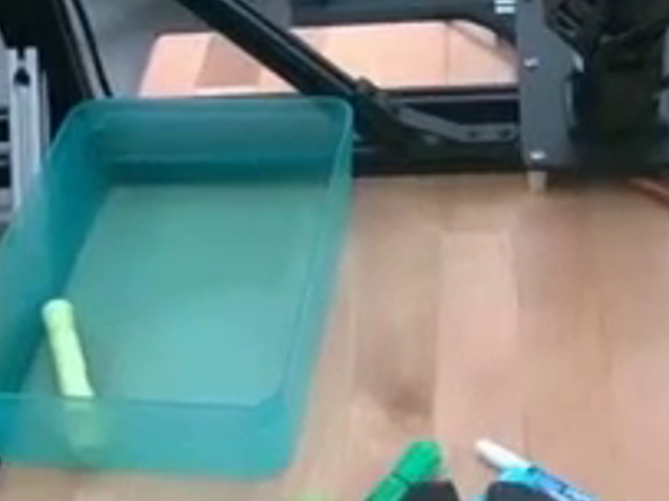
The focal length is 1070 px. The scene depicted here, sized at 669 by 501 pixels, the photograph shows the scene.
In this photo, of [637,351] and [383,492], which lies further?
[637,351]

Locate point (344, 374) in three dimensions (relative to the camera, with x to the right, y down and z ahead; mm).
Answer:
(6, 70, 601)

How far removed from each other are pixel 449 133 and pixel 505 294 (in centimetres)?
13.6

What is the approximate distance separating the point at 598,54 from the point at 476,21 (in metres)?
0.208

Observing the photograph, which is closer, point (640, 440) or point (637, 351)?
point (640, 440)

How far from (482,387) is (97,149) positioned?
32.5 centimetres

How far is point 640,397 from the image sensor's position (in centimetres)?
56.2

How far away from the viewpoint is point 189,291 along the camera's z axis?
666 mm

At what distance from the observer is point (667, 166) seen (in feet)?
2.200

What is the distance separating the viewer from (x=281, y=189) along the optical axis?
73.0 centimetres

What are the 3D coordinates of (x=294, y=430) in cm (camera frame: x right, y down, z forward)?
(-2.0, 9.5, 56.0)

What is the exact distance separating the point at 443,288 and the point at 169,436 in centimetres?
19.4

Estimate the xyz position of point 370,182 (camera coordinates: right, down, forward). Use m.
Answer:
(0.025, -0.043, 0.728)

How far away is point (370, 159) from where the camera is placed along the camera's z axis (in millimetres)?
727

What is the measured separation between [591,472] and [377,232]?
226 mm

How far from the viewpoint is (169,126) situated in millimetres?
733

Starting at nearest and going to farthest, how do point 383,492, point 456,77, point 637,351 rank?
point 383,492 < point 637,351 < point 456,77

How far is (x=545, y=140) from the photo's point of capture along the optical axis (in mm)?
694

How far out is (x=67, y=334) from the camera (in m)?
0.628

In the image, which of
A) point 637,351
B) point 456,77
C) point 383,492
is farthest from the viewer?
point 456,77

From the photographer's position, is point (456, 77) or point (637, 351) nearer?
point (637, 351)

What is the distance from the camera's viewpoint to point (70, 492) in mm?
563

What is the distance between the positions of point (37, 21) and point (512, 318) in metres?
0.344
